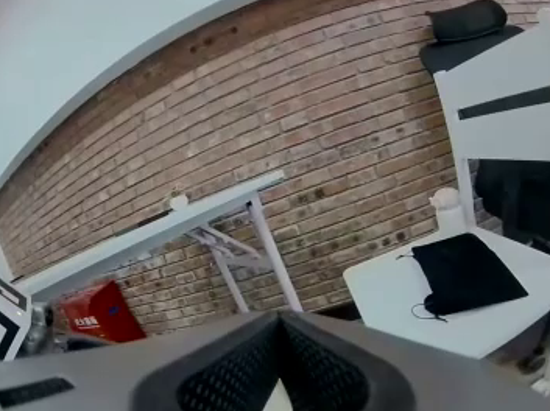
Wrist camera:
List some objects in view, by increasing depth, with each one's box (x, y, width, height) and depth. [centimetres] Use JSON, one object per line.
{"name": "white folding table", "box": [16, 171, 286, 140], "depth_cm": 24.4}
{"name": "black drawstring pouch", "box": [411, 234, 117, 82], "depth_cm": 36.9}
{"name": "white bottle", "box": [430, 187, 36, 50], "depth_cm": 49.2}
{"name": "red box", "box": [59, 280, 87, 62], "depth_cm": 94.1}

